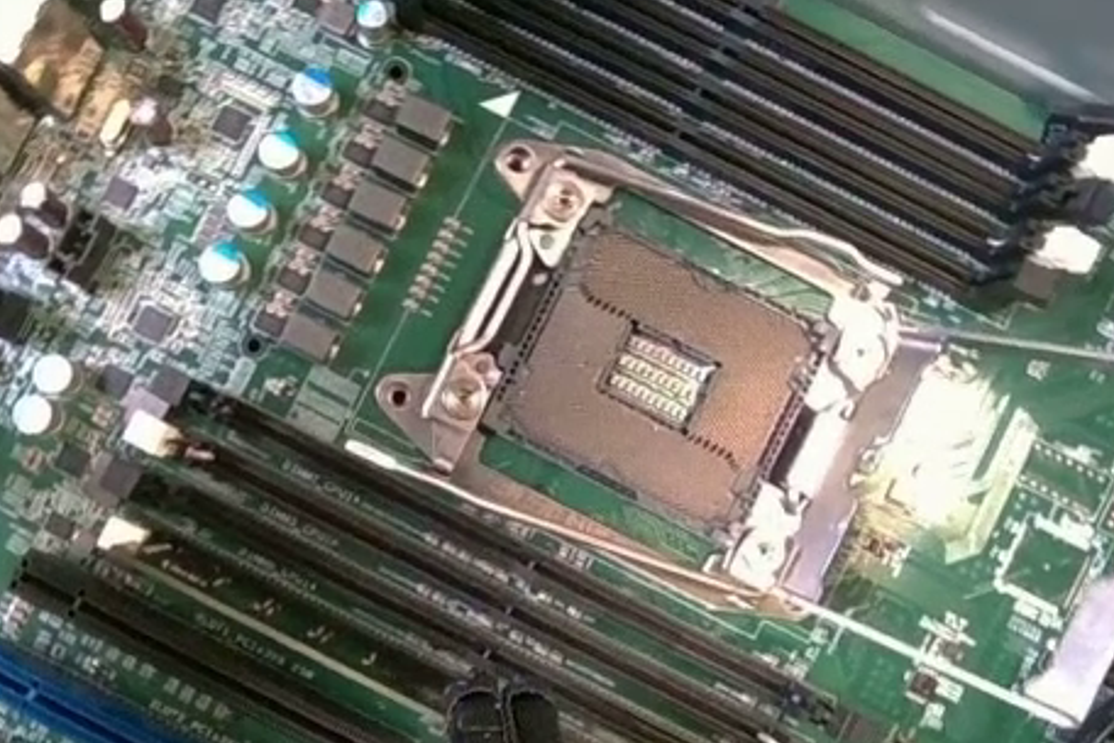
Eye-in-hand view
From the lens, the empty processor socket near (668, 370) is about 0.204 meters away.
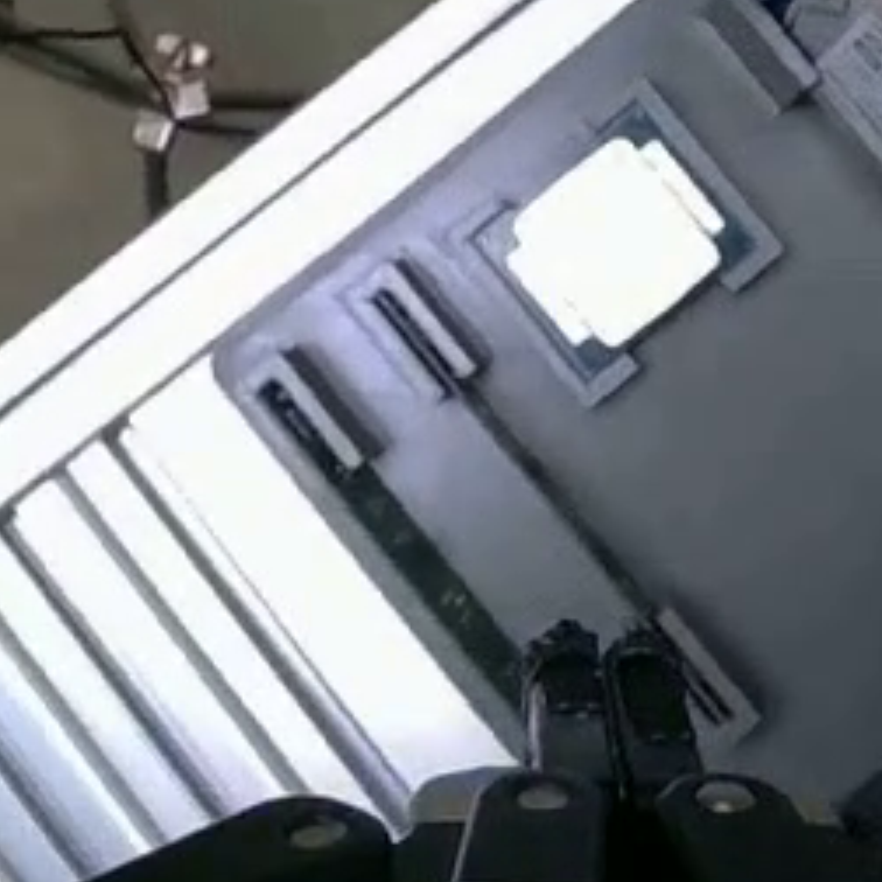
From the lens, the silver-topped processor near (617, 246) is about 0.344 meters away.
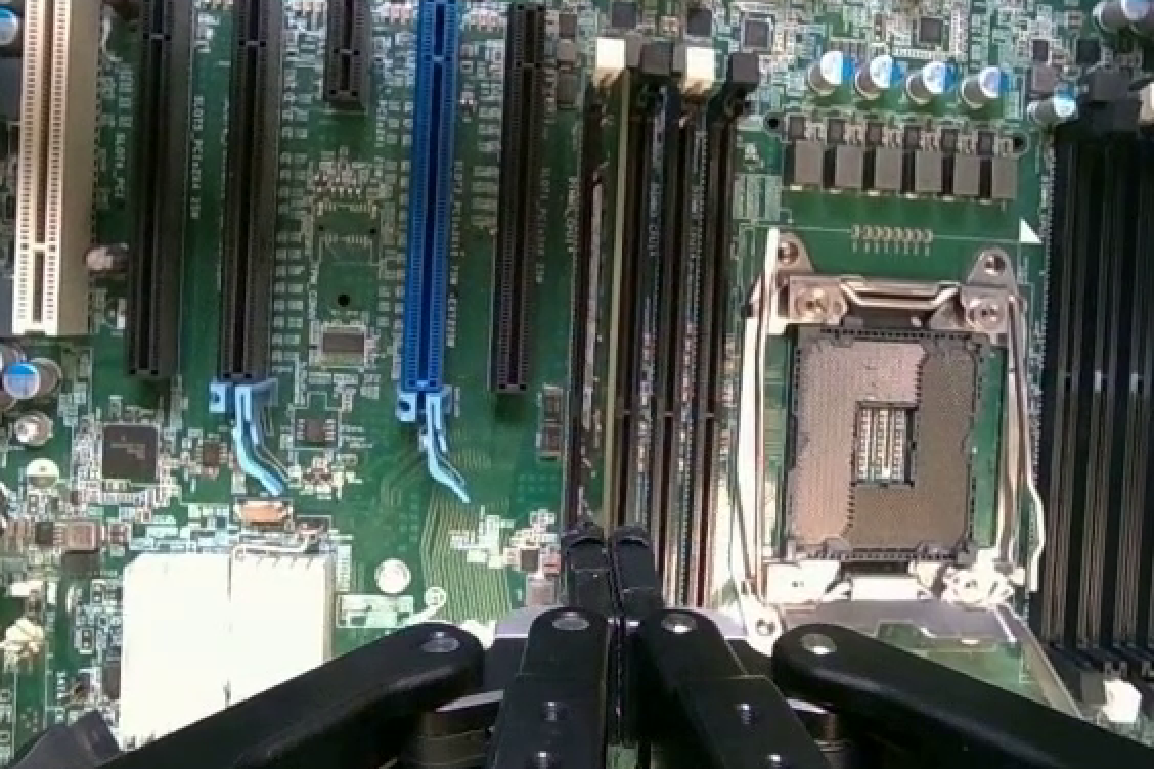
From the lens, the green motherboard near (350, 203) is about 0.190 meters away.
